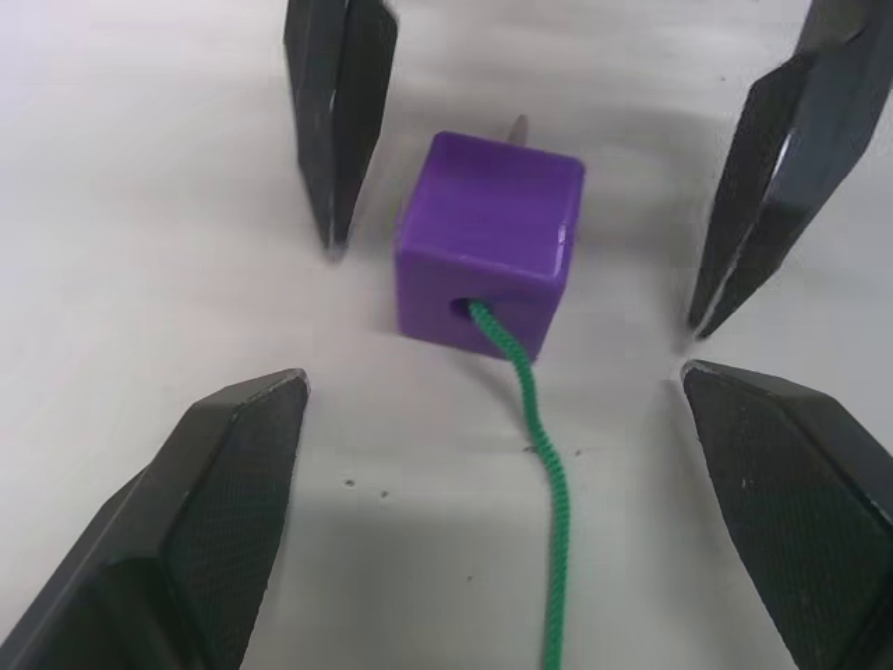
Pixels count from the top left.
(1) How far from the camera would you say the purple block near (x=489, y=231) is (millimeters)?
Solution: 90
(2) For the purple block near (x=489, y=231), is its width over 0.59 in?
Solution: Yes.
